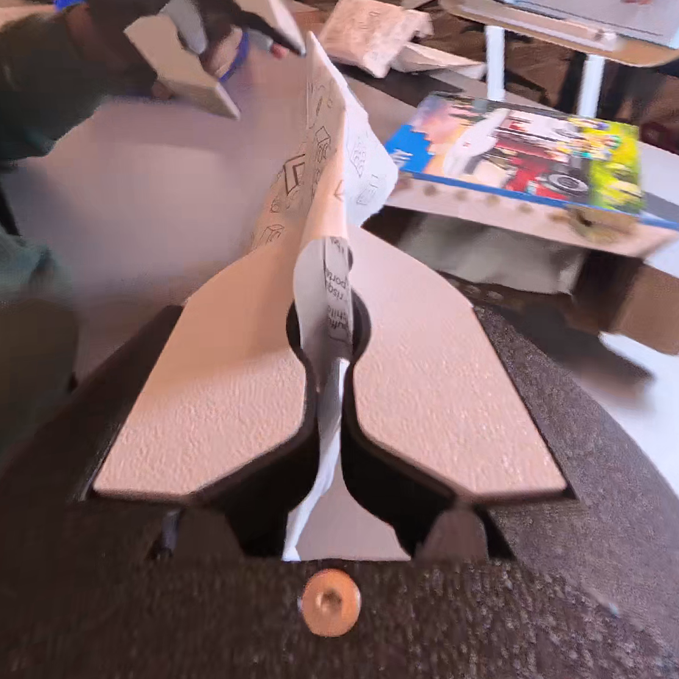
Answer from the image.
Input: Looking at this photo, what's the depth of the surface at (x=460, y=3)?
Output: ~21.9 inches
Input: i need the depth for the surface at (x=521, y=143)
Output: ~17.6 inches
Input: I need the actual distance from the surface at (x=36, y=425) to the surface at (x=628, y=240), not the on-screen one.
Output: ~13.5 inches
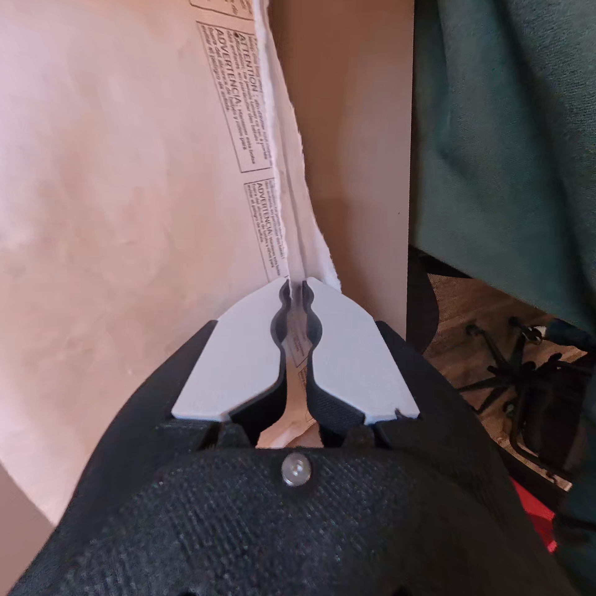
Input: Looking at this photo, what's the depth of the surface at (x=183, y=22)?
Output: ~3.9 inches
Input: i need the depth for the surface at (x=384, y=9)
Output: ~5.1 inches
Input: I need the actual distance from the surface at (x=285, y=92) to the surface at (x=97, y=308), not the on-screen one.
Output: ~5.0 inches
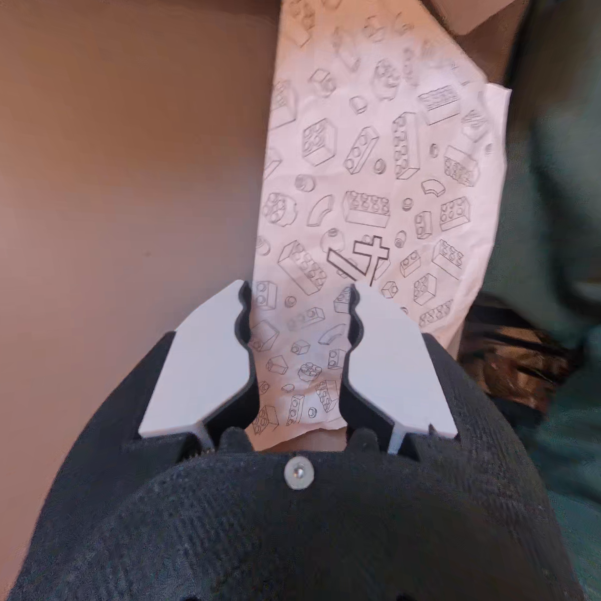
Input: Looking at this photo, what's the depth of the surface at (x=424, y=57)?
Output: ~5.1 inches
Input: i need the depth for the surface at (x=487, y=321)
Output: ~15.1 inches
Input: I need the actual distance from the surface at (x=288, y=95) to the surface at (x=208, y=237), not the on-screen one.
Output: ~2.9 inches
